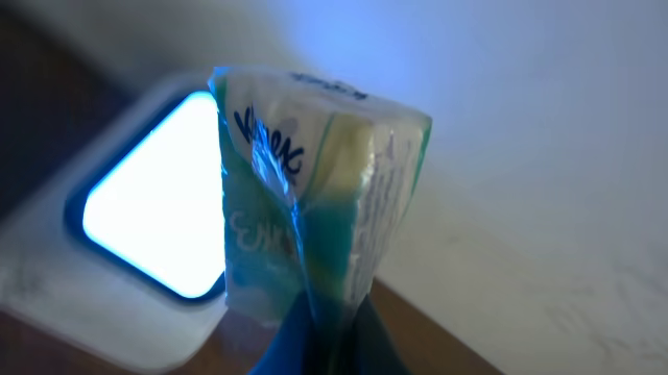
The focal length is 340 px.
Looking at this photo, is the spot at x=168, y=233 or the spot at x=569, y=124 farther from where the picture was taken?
The spot at x=569, y=124.

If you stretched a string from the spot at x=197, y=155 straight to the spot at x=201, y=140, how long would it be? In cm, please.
About 0.8 centimeters.

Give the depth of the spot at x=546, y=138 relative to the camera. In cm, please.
About 18.0 centimeters.

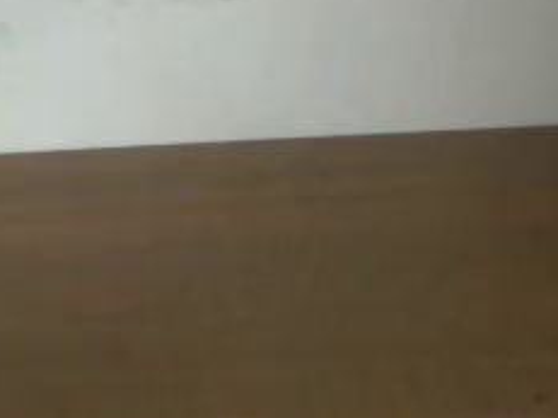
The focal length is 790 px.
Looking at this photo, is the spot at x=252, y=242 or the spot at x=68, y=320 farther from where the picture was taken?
The spot at x=252, y=242.

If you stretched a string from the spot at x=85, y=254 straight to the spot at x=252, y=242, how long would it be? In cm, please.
About 10.5 centimeters.

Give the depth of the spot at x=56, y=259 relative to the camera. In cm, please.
About 46.8 centimeters.

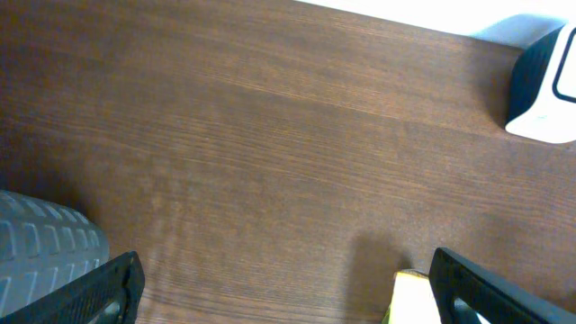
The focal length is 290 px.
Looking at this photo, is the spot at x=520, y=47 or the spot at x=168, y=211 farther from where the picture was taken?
The spot at x=520, y=47.

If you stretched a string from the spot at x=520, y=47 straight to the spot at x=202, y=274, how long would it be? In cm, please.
About 54.0 centimeters.

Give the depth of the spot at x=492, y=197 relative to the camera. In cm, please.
About 37.6 centimeters.

